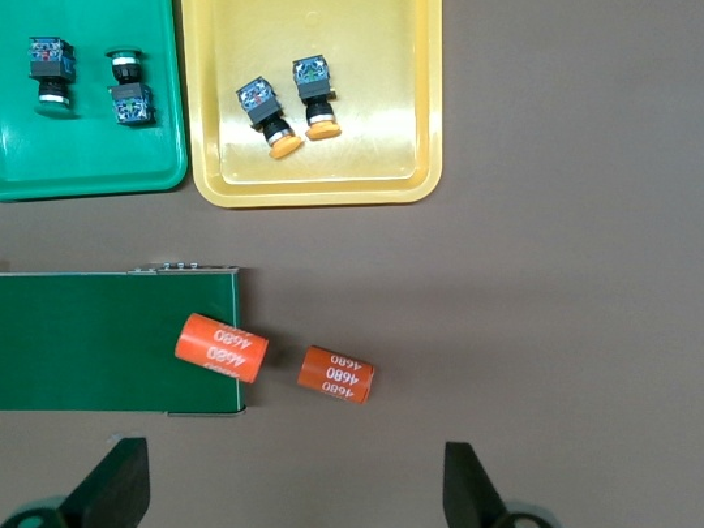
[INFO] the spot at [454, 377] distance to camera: 0.59 meters
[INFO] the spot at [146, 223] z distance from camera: 0.57 meters
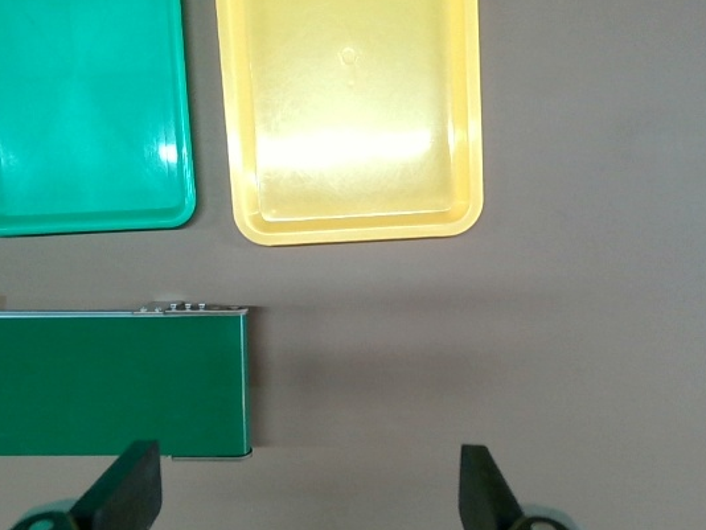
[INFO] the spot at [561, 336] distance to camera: 0.58 meters
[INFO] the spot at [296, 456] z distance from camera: 0.60 meters
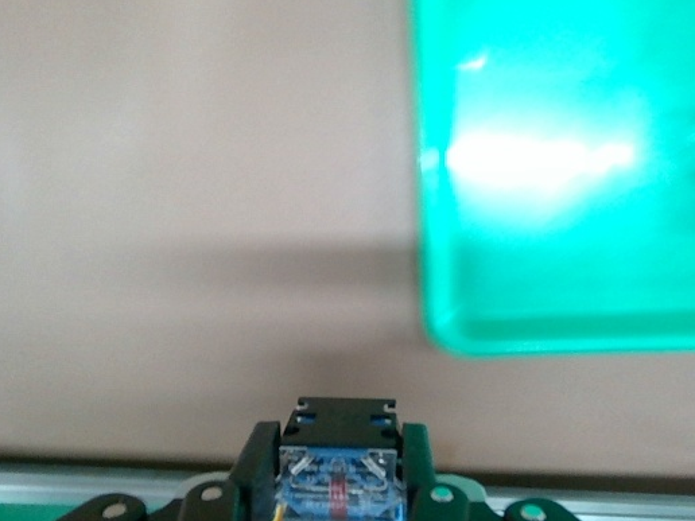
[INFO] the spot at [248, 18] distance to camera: 0.34 meters
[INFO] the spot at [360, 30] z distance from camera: 0.33 meters
